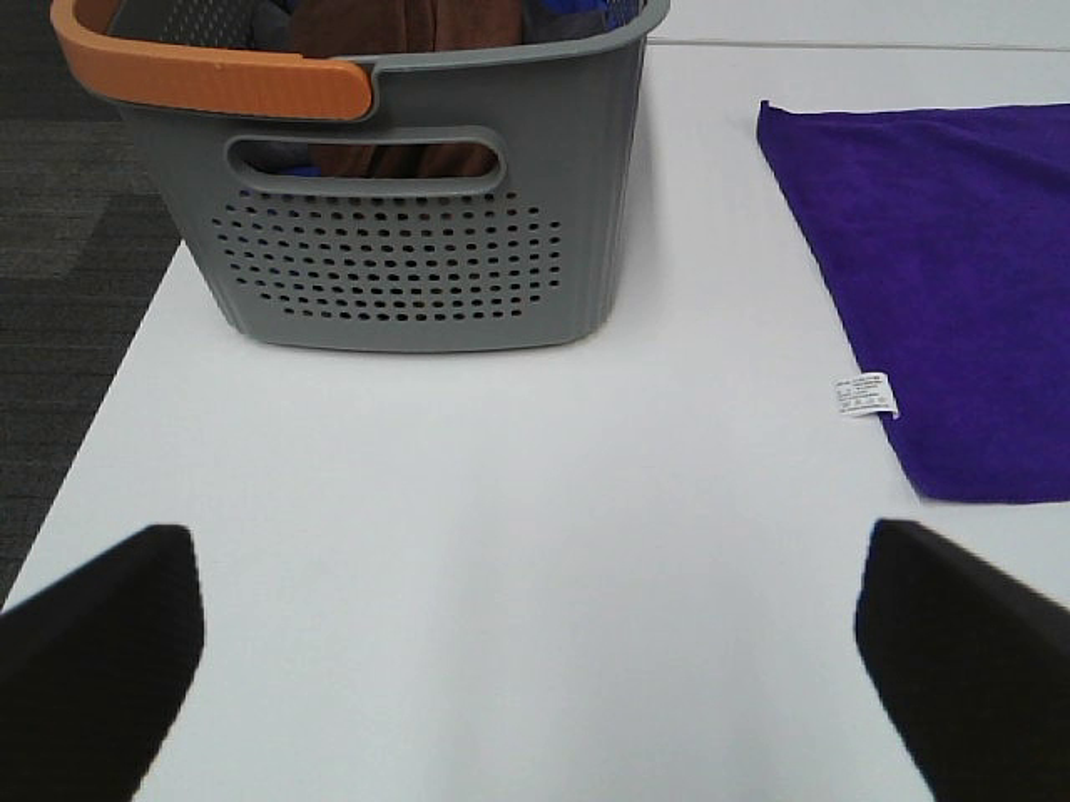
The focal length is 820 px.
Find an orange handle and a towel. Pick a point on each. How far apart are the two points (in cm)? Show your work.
Orange handle: at (206, 79), depth ≈ 32.4 cm
Towel: at (933, 209), depth ≈ 54.3 cm
Difference in the image plane ≈ 38.9 cm
Depth difference = 54.3 - 32.4 = 21.9 cm
Distance = √(difference in the image plane² + depth difference²) = √(38.9² + 21.9²) = 44.6 cm
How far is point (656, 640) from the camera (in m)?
0.363
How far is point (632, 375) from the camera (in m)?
0.459
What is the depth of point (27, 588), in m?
0.383
